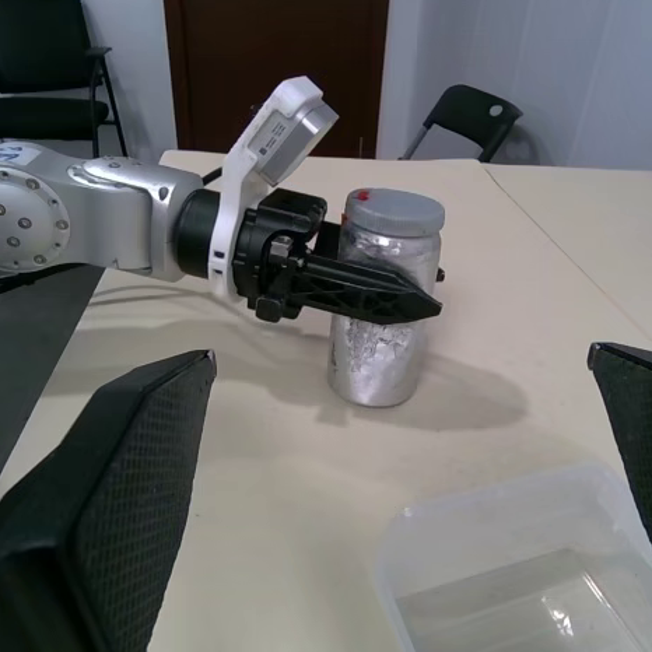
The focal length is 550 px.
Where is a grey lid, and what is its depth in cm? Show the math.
Pixel: (379, 210)
Opposite edges: (346, 206), (444, 219)
Size in pixels = sqrt((444 - 346)^2 + (219 - 206)^2) = 99 px
Actual size: about 4.7 cm
Distance from the camera = focal length * actual size / size in pixels = 550 * 4.7 / 99 = 26.1 cm
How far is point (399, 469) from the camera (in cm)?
26.5
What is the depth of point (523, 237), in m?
0.517
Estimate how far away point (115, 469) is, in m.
0.062
